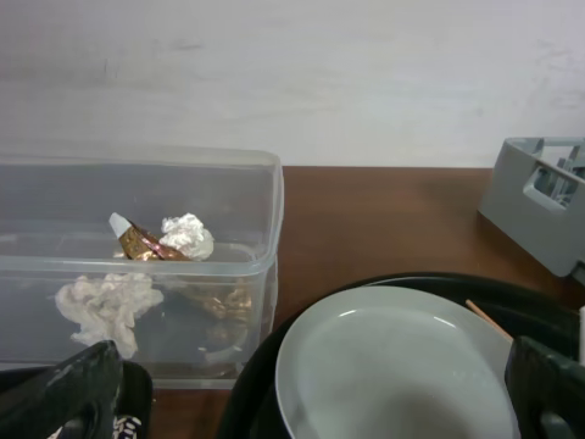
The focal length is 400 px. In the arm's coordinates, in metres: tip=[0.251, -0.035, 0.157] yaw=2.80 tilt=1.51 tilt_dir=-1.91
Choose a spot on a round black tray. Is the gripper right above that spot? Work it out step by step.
Round black tray: at (529, 315)
Spot straight below the gripper: below the picture
Offset right in the picture ≈ 0.210 m
Offset up in the picture ≈ 0.207 m
Picture right, in the arm's axes = (cos(yaw), sin(yaw)) = (cos(2.80), sin(2.80)) = (-0.942, 0.335)
Picture up, in the arm's axes = (-sin(yaw), cos(yaw)) = (-0.335, -0.942)
Move = offset right × picture right + offset up × picture up = 0.210 × (-0.942, 0.335) + 0.207 × (-0.335, -0.942) = (-0.267, -0.125) m
Target = tip + move = (0.251, -0.035) + (-0.267, -0.125) = (-0.016, -0.160) m
Length of the move = √((-0.267)² + (-0.125)²) = 0.295 m
Lined up (within 0.02 m)? 0.295 ≥ 0.02, so no
